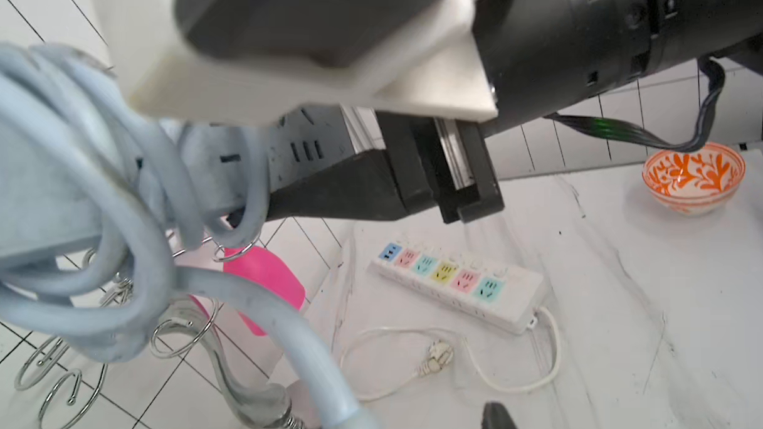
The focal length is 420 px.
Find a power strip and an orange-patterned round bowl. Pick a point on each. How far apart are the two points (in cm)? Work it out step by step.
Power strip: pixel (491, 290), depth ≈ 56.5 cm
Orange-patterned round bowl: pixel (692, 183), depth ≈ 58.0 cm
Gap across the image ≈ 30.7 cm
Depth gap = 58.0 − 56.5 = 1.5 cm
Straight-line distance = √(gap across the image² + depth gap²) = √(30.7² + 1.5²) = 30.7 cm
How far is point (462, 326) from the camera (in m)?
0.58
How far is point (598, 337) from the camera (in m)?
0.50
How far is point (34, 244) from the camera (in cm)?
9.7
